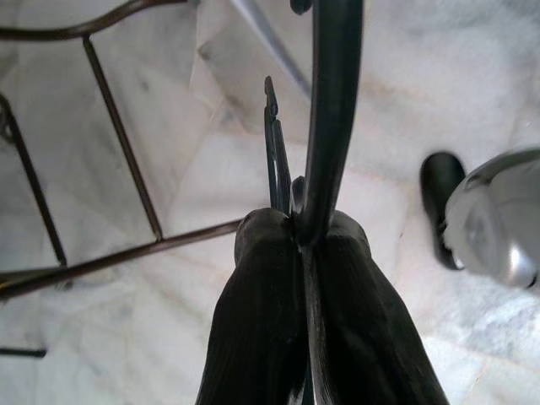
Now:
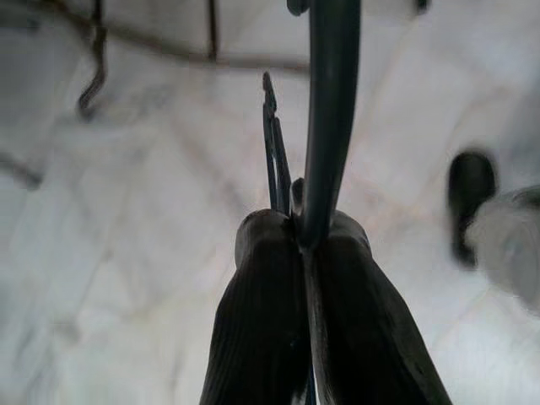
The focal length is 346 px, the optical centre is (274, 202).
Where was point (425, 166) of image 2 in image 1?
hidden
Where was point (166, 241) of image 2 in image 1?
[174, 383]
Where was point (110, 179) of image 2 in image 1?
[106, 337]
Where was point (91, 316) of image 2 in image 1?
out of view
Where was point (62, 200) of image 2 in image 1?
[69, 364]
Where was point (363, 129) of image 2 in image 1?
hidden
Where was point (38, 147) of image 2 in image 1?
[33, 320]
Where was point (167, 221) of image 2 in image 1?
[169, 365]
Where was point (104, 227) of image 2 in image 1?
[114, 381]
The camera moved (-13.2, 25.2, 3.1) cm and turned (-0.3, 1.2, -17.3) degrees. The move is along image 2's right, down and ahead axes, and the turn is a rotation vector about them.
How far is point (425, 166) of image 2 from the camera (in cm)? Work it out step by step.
Match in image 1: hidden, so can't triangulate
Depth ≈ 58.9 cm
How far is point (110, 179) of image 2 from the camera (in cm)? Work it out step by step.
Match in image 1: (106, 337)
Lens distortion: small
Without the rotation = (106, 337) rotated by (0.3, -1.2, 17.3) degrees = (65, 279)
Parallax in y = 279 - 179 = 100 px
Pixels from centre = 279 - 202 = 77 px
Depth = (focal length * move down - pixels from centre * move ahead) / parallax = (346 * 25.2 - 77 * 3.1) / 100 = (8719.2 - 238.7) / 100 = 8480.5 / 100 = 84.8 cm
